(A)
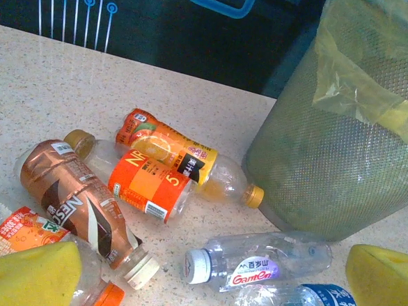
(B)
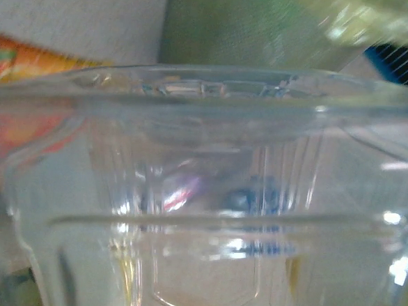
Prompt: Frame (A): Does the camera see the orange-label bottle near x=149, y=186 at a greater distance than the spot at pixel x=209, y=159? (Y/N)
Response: N

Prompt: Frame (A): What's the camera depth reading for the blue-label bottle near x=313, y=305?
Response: 10.3 inches

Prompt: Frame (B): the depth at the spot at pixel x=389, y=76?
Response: 25.1 inches

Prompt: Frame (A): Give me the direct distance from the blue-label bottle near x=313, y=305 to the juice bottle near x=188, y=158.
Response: 8.2 inches

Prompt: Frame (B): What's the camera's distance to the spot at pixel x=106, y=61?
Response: 14.4 inches

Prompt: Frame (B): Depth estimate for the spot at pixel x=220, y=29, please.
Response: 9.6 inches

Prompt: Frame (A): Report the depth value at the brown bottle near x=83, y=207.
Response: 9.6 inches

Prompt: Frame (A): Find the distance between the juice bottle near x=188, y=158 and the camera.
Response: 13.3 inches

